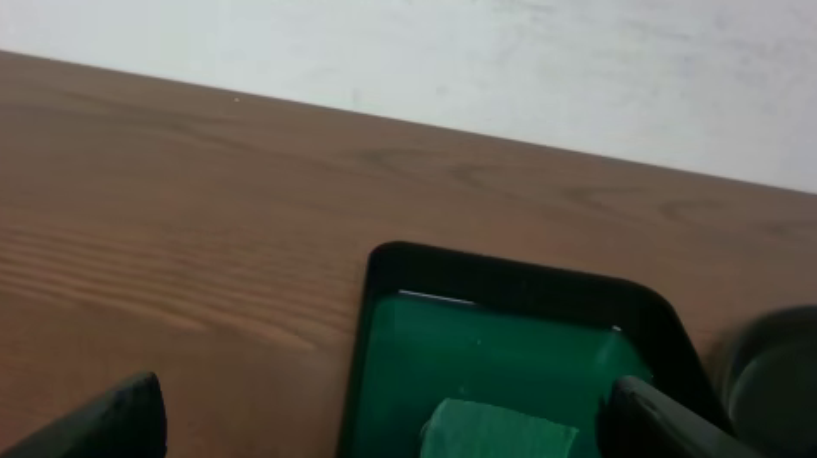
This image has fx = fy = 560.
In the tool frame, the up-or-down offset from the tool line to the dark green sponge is 13.4 centimetres down.
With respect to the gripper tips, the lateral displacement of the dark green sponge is 4.9 centimetres right.
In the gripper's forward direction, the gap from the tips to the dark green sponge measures 10.3 centimetres.
